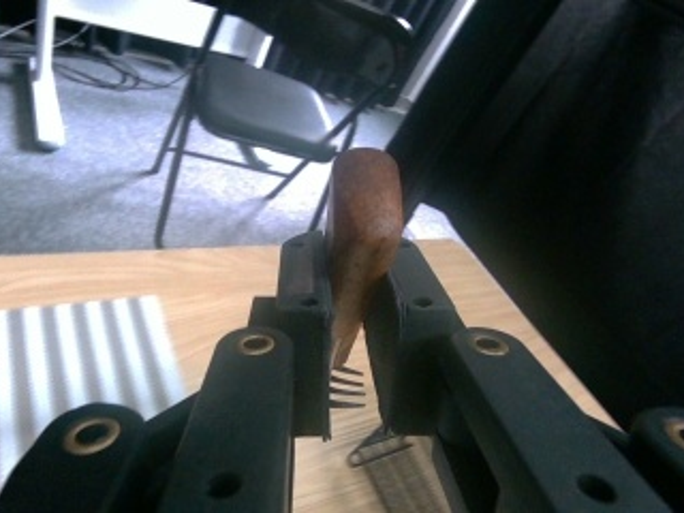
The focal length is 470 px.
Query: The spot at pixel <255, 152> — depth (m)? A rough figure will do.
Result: 1.8 m
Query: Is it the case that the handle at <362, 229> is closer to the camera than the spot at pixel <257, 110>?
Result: Yes
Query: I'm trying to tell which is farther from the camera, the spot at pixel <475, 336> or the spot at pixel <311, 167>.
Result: The spot at pixel <311, 167>
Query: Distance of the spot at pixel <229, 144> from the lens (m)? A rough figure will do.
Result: 1.8 m
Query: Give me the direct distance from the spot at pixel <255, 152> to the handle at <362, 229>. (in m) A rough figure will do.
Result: 1.8 m
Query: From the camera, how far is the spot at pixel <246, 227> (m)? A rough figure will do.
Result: 1.5 m
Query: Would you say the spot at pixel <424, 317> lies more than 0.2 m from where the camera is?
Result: No
